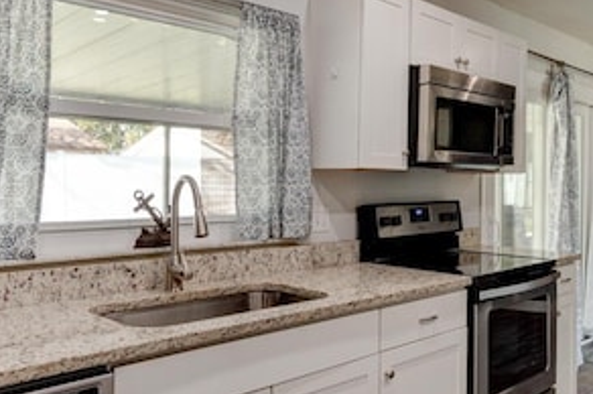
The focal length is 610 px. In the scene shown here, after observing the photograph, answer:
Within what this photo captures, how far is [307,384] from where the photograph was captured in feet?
6.25

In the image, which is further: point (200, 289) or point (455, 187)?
point (455, 187)

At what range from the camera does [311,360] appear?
6.28ft

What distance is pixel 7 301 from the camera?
1922 mm

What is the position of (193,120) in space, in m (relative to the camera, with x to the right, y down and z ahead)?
(-0.38, -0.30, 2.43)

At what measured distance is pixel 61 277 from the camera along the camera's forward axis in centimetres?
203

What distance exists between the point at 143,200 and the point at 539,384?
2.00 meters

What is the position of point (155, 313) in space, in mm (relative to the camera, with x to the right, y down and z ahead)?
(-454, 382, 2129)

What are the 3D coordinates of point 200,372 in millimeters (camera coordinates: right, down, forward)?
(-240, 451, 1658)

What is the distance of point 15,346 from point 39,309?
1.36ft

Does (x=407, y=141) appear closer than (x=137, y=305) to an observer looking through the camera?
No

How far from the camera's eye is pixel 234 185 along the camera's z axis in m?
2.50

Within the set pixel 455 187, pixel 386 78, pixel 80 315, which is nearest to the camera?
pixel 80 315

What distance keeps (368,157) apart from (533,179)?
7.18 ft

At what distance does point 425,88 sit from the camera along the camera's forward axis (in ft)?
8.82

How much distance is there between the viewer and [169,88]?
238 centimetres

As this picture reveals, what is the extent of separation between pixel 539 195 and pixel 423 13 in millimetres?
2120

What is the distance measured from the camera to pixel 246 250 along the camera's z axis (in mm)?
2499

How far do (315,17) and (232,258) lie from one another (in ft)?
3.63

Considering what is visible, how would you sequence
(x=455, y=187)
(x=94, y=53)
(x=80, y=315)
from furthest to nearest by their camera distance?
(x=455, y=187)
(x=94, y=53)
(x=80, y=315)

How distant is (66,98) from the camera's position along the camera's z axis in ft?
6.99

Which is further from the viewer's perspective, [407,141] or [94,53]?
[407,141]

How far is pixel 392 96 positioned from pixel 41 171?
143 centimetres
